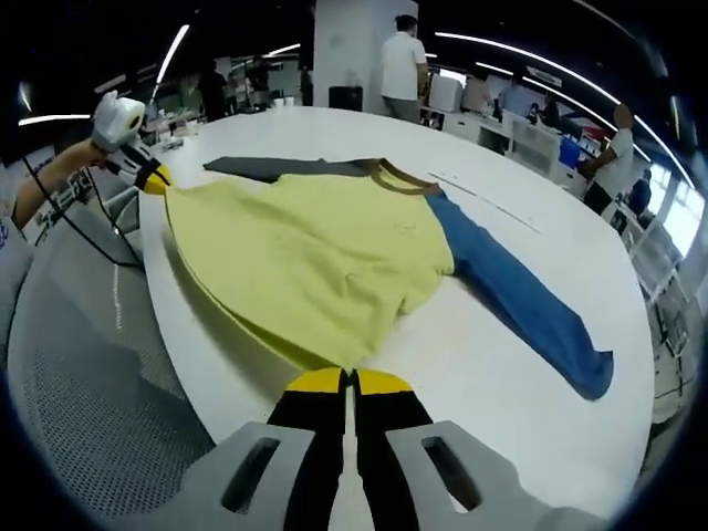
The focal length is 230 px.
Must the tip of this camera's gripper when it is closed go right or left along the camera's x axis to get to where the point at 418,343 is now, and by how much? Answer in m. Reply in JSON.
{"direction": "right", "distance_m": 0.051}

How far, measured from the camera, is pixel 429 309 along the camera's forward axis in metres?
0.226

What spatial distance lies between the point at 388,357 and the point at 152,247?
388 millimetres

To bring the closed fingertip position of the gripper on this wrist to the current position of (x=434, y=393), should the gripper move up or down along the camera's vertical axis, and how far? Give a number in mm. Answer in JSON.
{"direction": "down", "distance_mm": 50}

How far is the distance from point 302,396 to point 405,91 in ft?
7.574

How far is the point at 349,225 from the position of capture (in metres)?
0.316

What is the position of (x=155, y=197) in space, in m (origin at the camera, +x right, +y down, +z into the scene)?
(-0.483, -0.171, 0.410)

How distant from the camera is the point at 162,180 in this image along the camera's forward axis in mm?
248

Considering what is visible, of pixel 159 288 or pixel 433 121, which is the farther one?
pixel 433 121

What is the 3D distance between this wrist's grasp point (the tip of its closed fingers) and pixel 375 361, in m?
0.065

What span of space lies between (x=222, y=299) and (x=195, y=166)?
59.2 centimetres

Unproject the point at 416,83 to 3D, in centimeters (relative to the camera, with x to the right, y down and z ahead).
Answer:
(59.3, -164.7, 156.6)

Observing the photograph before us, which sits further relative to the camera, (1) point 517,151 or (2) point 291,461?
(1) point 517,151

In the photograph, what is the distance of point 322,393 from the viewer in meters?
0.085

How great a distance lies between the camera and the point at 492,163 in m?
0.640

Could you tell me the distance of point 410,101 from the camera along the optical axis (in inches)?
67.93

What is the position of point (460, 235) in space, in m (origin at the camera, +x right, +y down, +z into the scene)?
(0.160, -0.046, 0.312)

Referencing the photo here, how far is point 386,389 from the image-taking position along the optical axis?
87mm

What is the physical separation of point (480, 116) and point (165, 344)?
3.180 m

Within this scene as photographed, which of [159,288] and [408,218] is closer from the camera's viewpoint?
[159,288]

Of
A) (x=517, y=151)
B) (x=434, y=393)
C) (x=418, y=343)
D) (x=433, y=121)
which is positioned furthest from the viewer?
(x=433, y=121)

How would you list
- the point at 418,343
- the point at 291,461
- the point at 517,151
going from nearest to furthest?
1. the point at 291,461
2. the point at 418,343
3. the point at 517,151

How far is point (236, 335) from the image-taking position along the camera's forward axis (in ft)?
0.644

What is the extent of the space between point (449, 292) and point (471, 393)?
11.5 cm

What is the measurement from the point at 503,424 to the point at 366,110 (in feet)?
10.204

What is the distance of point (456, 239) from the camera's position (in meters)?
0.304

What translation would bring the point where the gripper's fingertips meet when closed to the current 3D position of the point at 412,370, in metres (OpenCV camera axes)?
(0.041, 0.033, 0.054)
